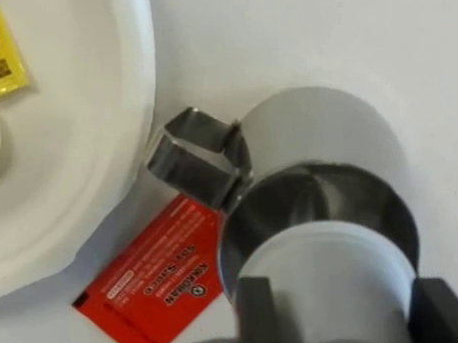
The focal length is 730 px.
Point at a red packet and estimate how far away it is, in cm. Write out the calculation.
Location: (158, 285)
Opposite edges: (130, 244), (200, 312)
Apparent span = √((200 − 130)² + (312 − 244)²) = 98 px
Real span ≈ 4.7 cm
Distance = focal length × real span ÷ apparent span = 730 × 4.7 ÷ 98 = 35.0 cm
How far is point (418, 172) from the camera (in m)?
0.312
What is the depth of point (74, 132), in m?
0.313
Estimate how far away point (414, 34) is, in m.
0.289
